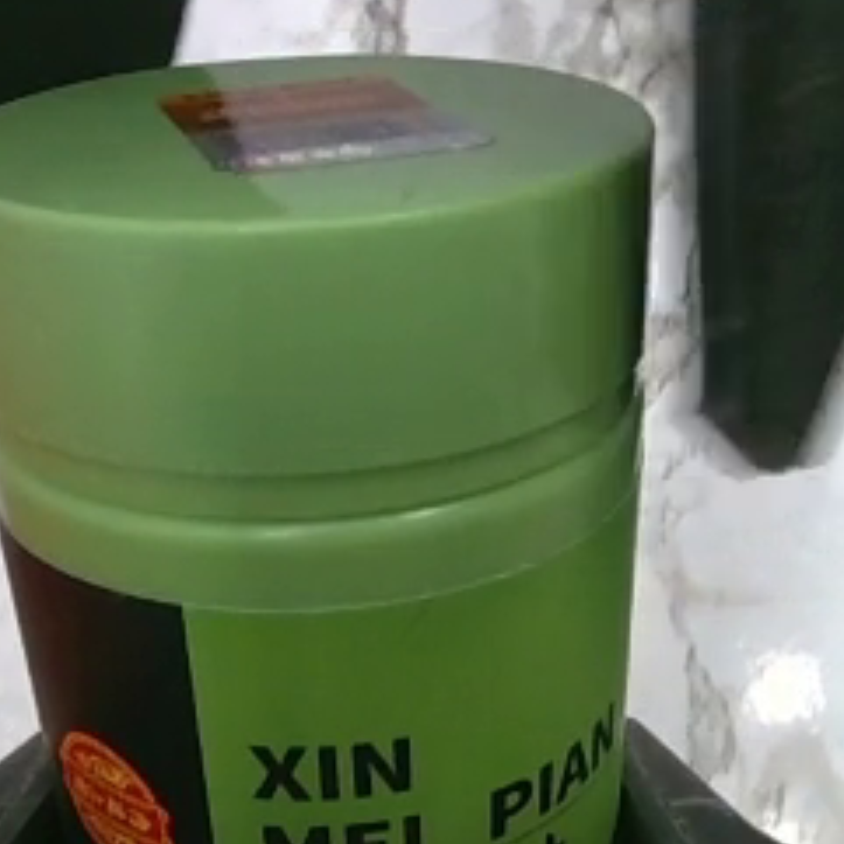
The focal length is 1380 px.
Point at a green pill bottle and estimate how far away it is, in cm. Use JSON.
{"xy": [302, 316], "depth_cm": 7.6}
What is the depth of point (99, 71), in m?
0.119
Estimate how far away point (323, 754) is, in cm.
9.2
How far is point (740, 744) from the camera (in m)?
0.346
